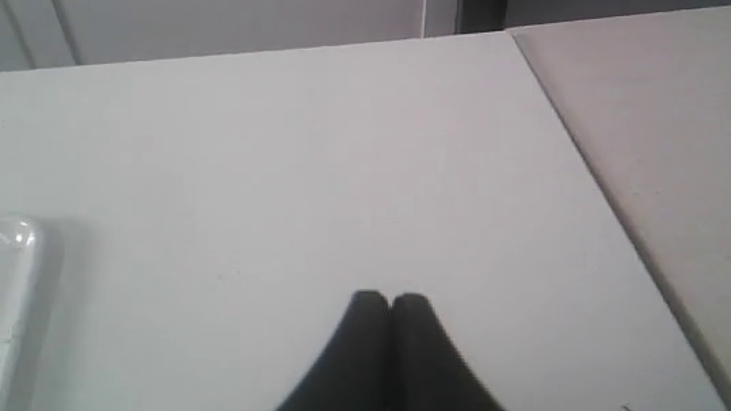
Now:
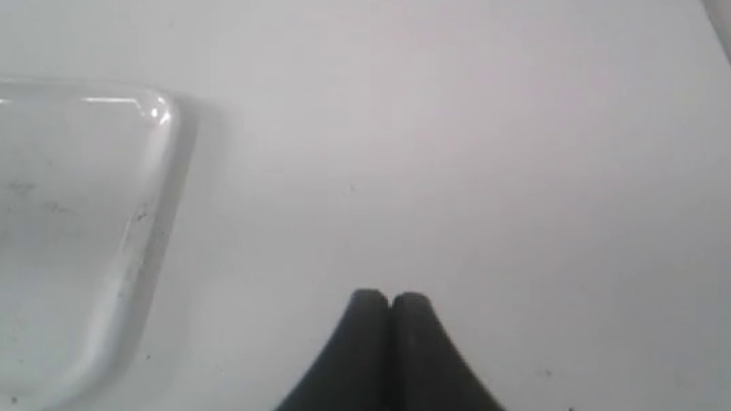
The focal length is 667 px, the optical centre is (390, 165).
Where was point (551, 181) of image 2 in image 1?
[403, 236]
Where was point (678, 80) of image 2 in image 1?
[509, 129]
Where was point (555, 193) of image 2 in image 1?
[407, 247]
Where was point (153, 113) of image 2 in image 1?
[18, 238]
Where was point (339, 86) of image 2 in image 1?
[201, 182]
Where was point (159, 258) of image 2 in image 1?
[30, 377]
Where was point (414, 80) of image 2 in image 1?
[272, 166]
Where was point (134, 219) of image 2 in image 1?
[3, 343]
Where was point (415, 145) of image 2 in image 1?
[276, 226]
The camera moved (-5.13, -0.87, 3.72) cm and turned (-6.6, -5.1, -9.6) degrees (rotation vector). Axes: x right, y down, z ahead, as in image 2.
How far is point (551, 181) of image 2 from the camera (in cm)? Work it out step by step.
Match in image 1: (403, 236)
Lens distortion: small
Corrected for the turn = (403, 236) rotated by (6.6, 5.1, 9.6) degrees = (457, 166)
Parallax in x = 457 - 551 = -94 px
Pixels from centre = 457 - 390 = 67 px
Depth = (focal length × move right - pixels from centre × move ahead) / parallax = (667 × (-5.13) - 67 × 3.72) / (-94) = (-3421.71 - 249.24) / (-94) = -3670.95 / (-94) = 39.1 cm
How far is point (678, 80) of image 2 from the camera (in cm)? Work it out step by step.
Match in image 1: (509, 129)
Lens distortion: small
Corrected for the turn = (509, 129) rotated by (6.6, 5.1, 9.6) degrees = (584, 76)
Parallax in x = 584 - 678 = -94 px
Pixels from centre = 584 - 390 = 194 px
Depth = (focal length × move right - pixels from centre × move ahead) / parallax = (667 × (-5.13) - 194 × 3.72) / (-94) = (-3421.71 - 721.68) / (-94) = -4143.39 / (-94) = 44.1 cm
